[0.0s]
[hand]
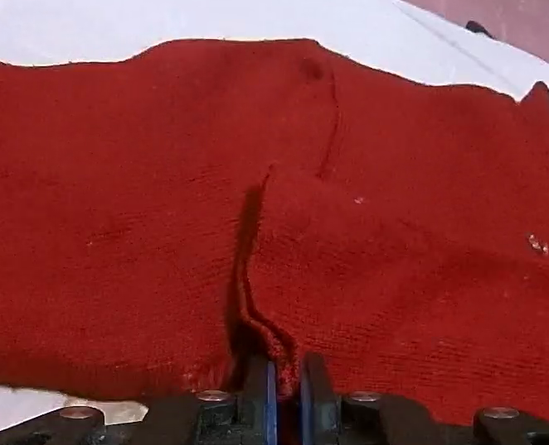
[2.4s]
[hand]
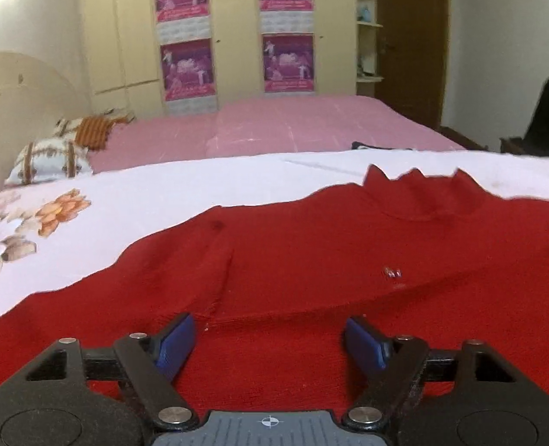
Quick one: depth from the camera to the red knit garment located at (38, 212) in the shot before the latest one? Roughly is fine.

7 inches or so.

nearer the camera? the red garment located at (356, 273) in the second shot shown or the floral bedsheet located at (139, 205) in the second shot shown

The red garment sits closer.

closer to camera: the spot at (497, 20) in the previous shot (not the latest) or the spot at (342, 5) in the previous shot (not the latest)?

That would be the spot at (342, 5) in the previous shot (not the latest).

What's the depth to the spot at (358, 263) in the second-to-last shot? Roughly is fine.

Its depth is about 7 inches.

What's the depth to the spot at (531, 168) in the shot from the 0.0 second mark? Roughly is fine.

Maybe 11 inches.

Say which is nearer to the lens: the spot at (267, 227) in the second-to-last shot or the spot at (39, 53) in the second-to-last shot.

The spot at (267, 227) in the second-to-last shot, by the look of it.

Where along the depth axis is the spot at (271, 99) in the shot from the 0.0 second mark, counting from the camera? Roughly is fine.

About 10 inches from the camera.

